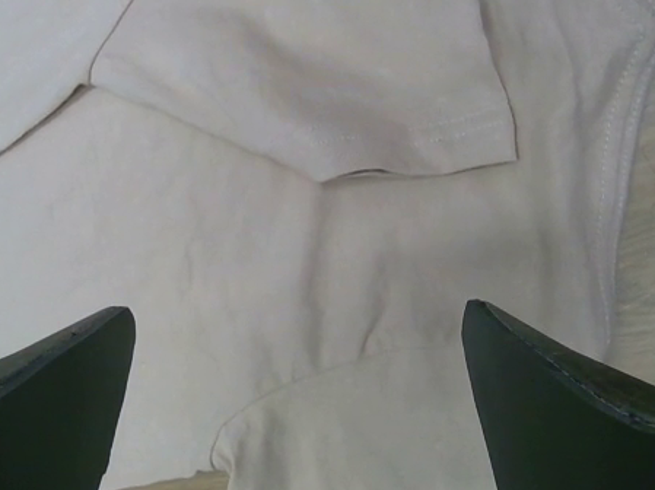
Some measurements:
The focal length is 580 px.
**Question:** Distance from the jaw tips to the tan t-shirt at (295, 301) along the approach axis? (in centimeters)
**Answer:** 7.4 cm

